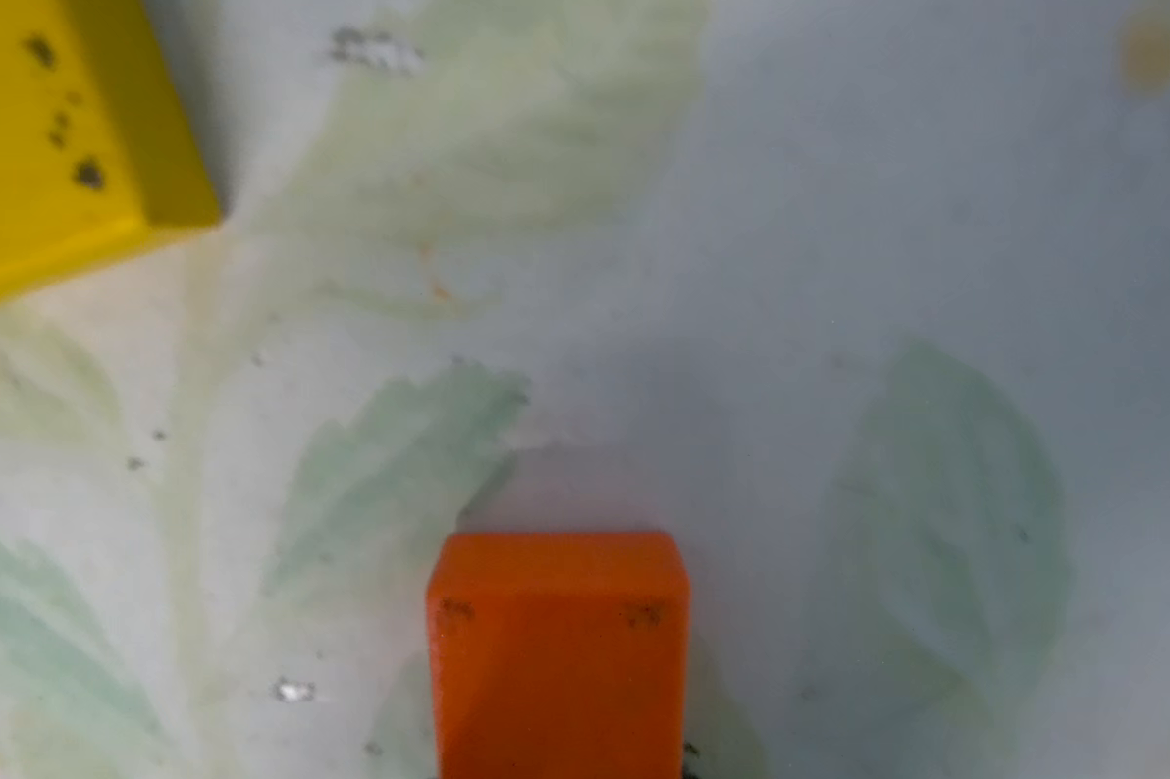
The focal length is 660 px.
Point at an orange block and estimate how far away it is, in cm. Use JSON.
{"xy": [556, 612], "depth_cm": 7.2}
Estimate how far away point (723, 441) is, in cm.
7.9
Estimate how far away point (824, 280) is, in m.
0.073
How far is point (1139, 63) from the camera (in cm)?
6.5
